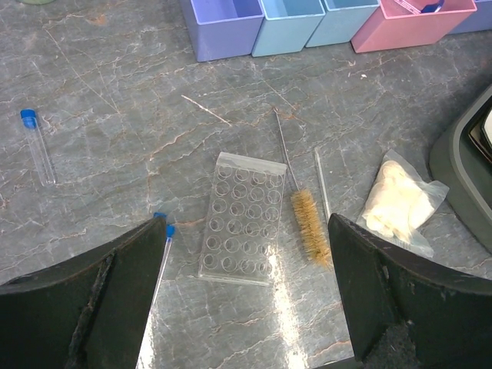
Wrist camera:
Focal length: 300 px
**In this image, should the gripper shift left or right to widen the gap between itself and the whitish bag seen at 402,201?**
left

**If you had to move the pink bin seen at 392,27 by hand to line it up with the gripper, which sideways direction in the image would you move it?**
left

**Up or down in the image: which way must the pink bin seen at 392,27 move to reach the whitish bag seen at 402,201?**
down

